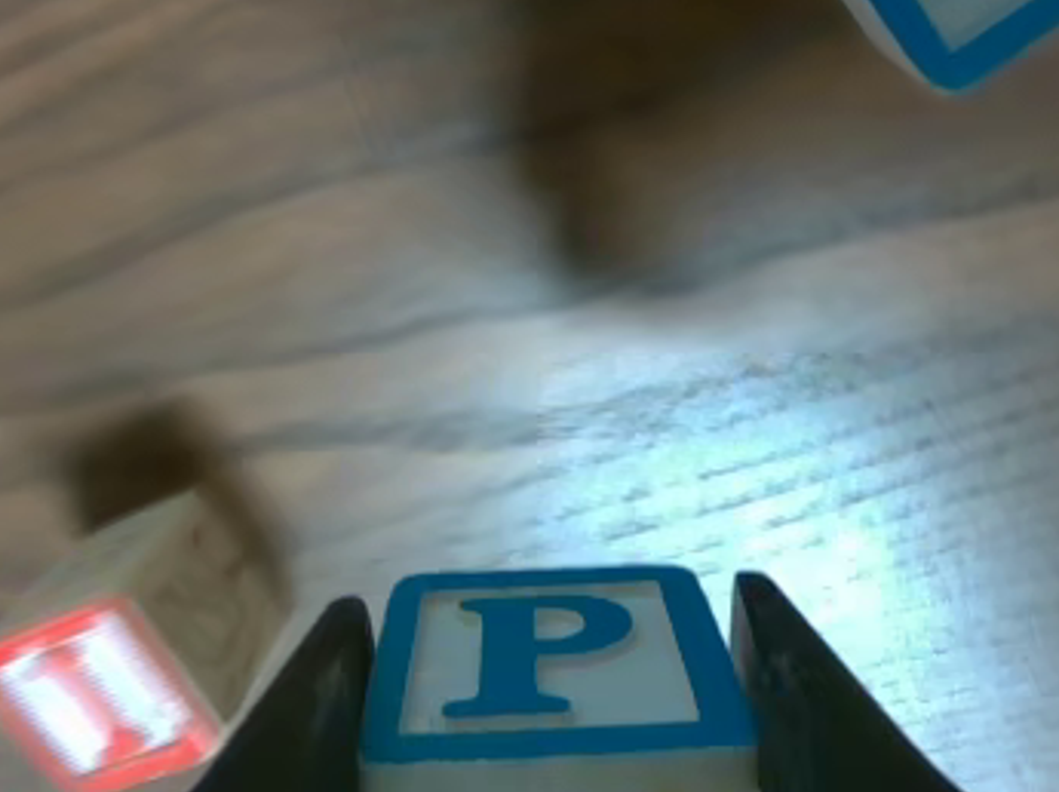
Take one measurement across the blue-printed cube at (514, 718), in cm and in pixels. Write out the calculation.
Physical span: about 3.0 cm
Endpoints: (366, 718), (750, 718)
Apparent span = 750 - 366 = 384 px
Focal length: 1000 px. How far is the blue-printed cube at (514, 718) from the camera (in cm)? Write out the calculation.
Depth = focal length * physical span / apparent span = 1000 * 3.0 / 384 = 7.8 cm
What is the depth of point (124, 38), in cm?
14.0
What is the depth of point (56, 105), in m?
0.146
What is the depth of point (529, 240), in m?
0.141
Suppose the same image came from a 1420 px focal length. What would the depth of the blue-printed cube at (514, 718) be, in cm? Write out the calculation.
Depth = focal length * physical span / apparent span = 1420 * 3.0 / 384 = 11.1 cm
